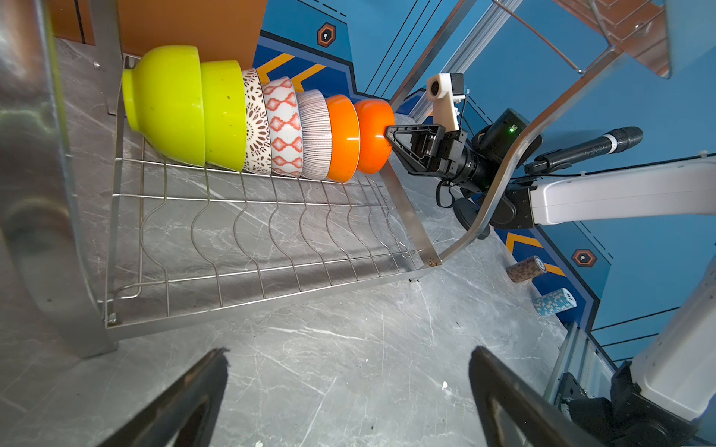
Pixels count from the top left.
Query: can u tell if the orange bowl at <341, 110> is left or right of gripper
Result: left
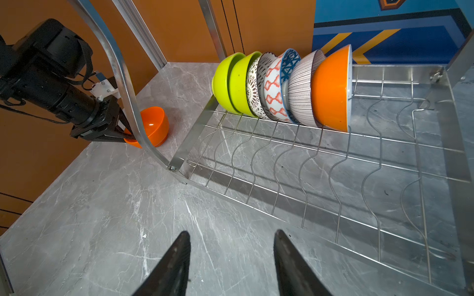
Query: can u tell if the small bowl at <300, 78> is left or right of gripper
Result: right
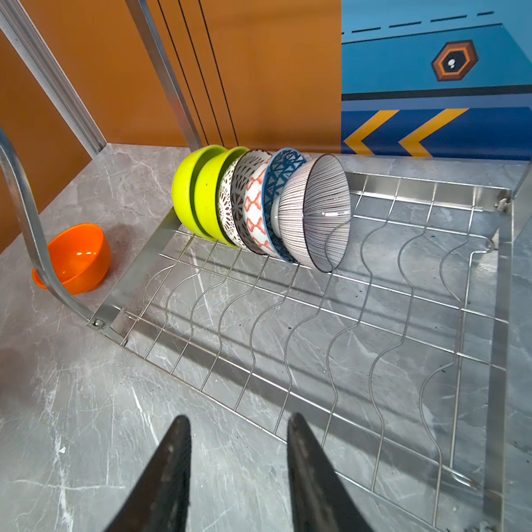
Query: can u tell if the small bowl at <314, 205> is left or right of gripper
Result: right
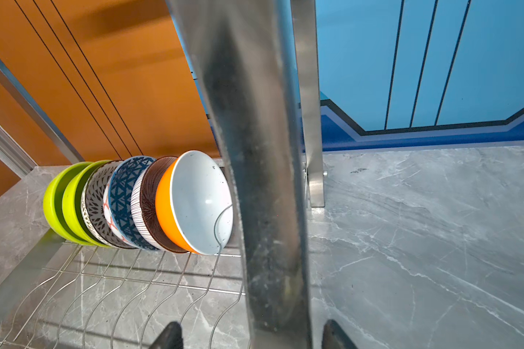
Query: can u tell if the round glossy bowl at <192, 195> is left or right of gripper
Result: left
